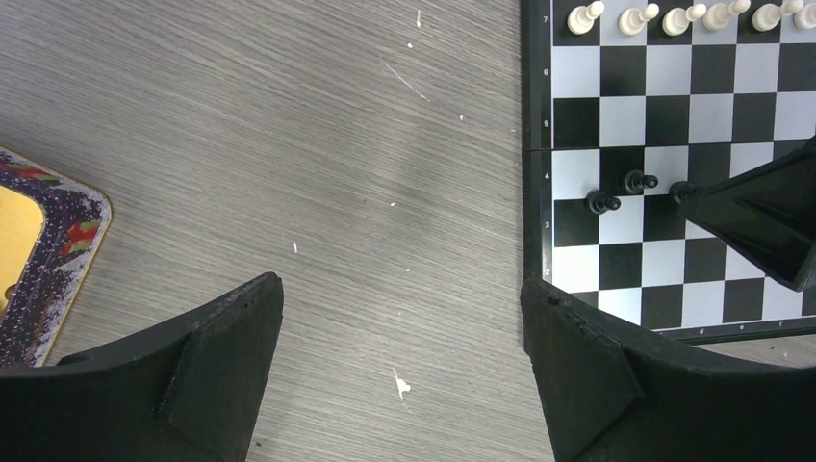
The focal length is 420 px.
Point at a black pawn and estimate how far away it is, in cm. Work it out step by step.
Position in the image: (601, 202)
Opposite edges: (586, 202), (620, 202)
Size in pixels = 620 - 586 = 34 px
Actual size ~ 2.0 cm
Depth = focal length * actual size / size in pixels = 420 * 2.0 / 34 = 24.7 cm
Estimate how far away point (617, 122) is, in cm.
26.8
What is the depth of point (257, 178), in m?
0.263
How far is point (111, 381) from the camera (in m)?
0.063
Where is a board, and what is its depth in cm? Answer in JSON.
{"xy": [687, 106], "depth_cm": 27.2}
